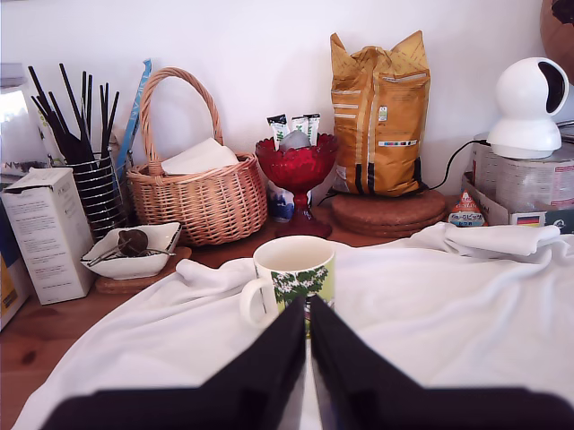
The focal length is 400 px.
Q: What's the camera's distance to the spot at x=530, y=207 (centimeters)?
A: ~55.7 cm.
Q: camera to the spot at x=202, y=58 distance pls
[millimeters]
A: ~738 mm.
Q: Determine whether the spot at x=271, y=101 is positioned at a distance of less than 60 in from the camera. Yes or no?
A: Yes.
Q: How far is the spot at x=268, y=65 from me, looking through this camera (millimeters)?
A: ~742 mm.
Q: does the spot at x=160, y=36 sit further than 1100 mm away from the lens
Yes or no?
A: No.
